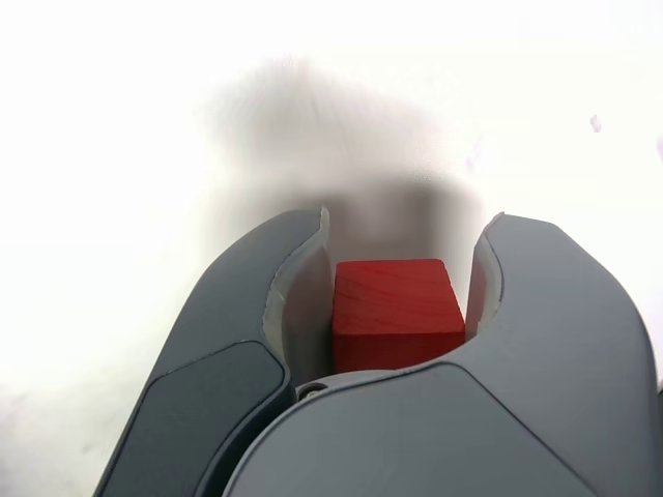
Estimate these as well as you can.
What's the depth of the point at (660, 152) in this frame, in millimeters? Roughly is fine. Digits only. 198
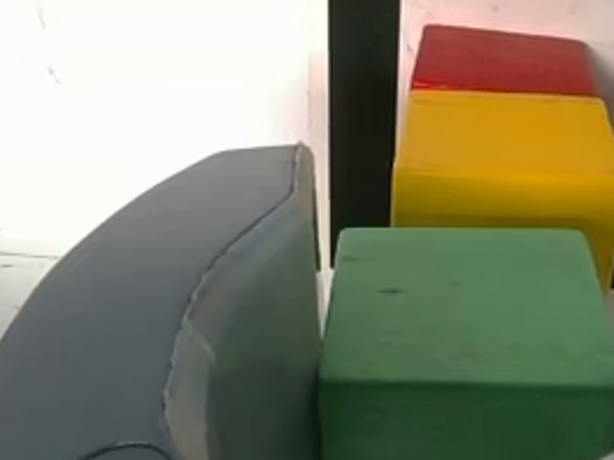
What's the depth of the point at (536, 263) in this frame, in millimeters? Roughly is fine. Digits only. 139
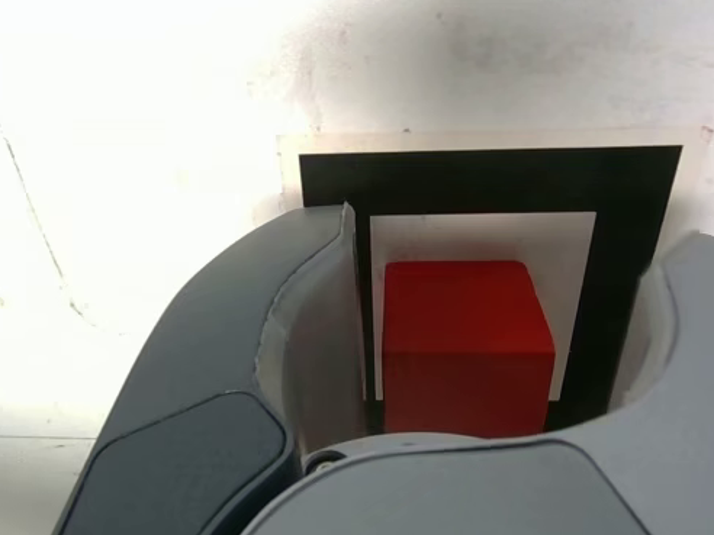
What's the depth of the point at (508, 342) in this frame, in millimeters? Roughly is fine. Digits only. 127
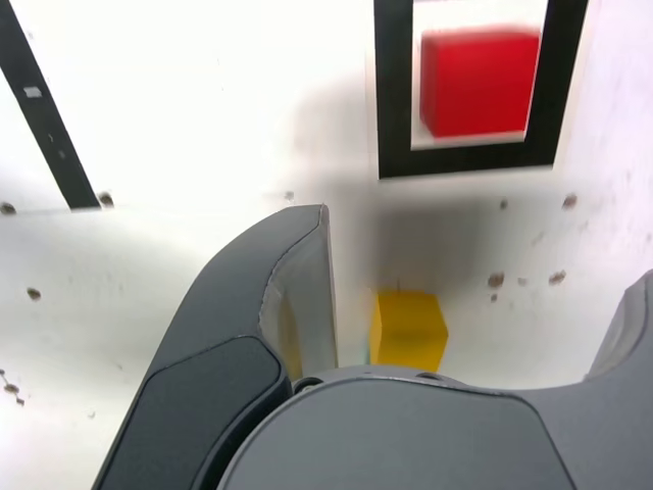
What's the depth of the point at (497, 193) in this frame, in millimeters? Roughly is fine. Digits only. 231
